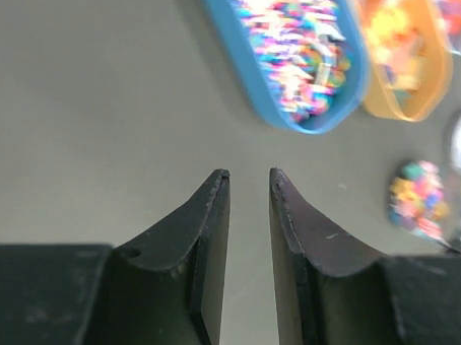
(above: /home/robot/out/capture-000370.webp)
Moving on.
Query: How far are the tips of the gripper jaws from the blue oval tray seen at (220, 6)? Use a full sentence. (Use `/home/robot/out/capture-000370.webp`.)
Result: The Euclidean distance from the gripper fingertips to the blue oval tray seen at (220, 6) is 0.157 metres.
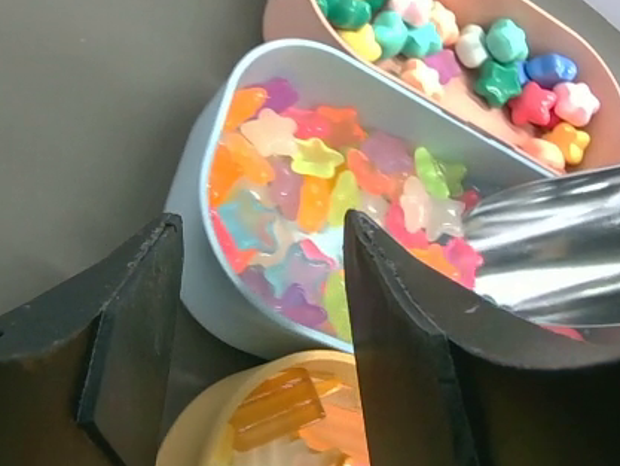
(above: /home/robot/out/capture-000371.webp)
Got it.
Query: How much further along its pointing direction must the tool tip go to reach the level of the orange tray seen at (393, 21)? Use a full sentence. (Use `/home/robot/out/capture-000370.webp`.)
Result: Looking down the gripper's axis, the fingertips are behind the orange tray seen at (393, 21) by 0.251 metres.
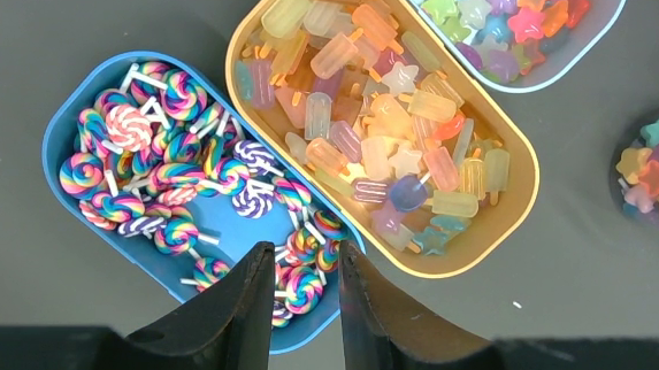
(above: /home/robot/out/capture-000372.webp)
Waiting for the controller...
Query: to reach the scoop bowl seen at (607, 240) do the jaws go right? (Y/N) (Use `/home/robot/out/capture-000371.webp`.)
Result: Y
